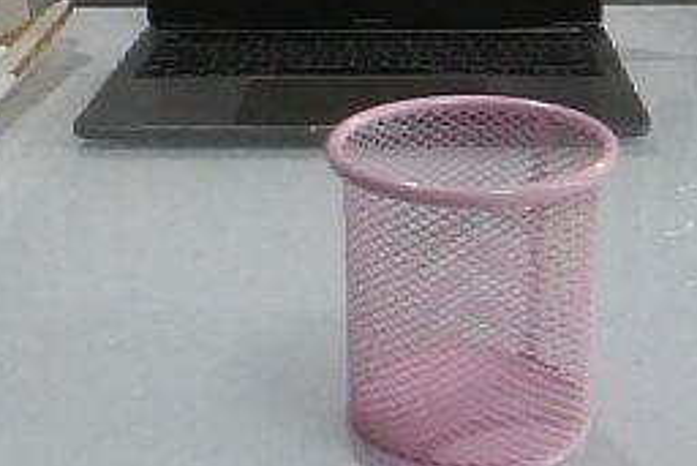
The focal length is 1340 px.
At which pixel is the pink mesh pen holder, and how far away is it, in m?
(472, 222), 0.381 m
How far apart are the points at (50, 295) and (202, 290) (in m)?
0.060
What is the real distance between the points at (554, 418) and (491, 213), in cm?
8.0
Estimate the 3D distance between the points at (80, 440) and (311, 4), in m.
0.503
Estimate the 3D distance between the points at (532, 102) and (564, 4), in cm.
45.5
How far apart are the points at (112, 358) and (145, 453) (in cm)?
6.7
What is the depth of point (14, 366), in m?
0.482
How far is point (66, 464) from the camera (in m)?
0.423
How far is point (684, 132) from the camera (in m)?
0.719
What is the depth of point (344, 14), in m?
0.886
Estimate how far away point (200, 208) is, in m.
0.617
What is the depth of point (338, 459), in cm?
42.9
